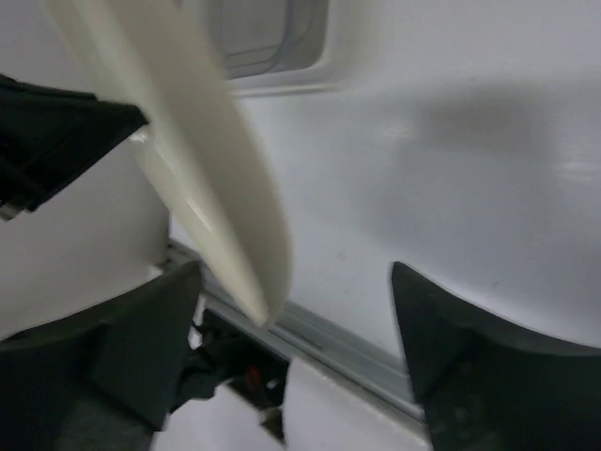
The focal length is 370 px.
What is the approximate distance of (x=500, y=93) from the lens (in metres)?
0.301

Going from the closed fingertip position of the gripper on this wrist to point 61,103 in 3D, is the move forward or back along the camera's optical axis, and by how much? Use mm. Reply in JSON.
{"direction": "forward", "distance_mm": 72}

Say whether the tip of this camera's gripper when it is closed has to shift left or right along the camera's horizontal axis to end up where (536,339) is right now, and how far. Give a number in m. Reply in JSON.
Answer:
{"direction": "right", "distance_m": 0.052}

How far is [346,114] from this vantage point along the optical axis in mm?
404

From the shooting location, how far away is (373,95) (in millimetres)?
380

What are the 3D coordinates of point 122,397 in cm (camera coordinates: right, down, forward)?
(-4.4, 4.1, 8.5)

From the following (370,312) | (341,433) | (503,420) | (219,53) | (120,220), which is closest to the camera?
(503,420)

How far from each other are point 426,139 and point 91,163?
0.913ft

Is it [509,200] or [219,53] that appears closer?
[509,200]

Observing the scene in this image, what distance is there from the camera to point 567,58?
269 millimetres

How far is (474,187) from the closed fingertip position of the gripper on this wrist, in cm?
23.3

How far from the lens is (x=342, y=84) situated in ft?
1.330

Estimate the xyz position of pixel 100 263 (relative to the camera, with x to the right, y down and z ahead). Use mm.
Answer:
(-378, 73, 661)

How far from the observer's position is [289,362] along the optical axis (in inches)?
19.38

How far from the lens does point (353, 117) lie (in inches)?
15.67

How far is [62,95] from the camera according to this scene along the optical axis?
8.98 inches

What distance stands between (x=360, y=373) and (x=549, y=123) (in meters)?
0.316

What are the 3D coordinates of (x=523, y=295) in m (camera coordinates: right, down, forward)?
(0.176, 0.060, 0.300)

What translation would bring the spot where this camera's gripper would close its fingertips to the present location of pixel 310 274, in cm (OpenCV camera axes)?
(0.8, 4.5, 30.9)

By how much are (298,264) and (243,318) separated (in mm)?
157

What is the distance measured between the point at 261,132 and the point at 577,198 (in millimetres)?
364

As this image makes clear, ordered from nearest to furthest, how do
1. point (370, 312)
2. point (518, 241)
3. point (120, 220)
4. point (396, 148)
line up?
point (518, 241) → point (396, 148) → point (370, 312) → point (120, 220)

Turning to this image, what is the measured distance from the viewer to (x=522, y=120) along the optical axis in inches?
11.49

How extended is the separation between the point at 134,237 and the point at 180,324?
0.640 meters

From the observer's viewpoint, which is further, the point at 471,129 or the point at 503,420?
the point at 471,129

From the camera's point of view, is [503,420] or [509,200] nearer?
[503,420]

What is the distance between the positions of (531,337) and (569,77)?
0.277m
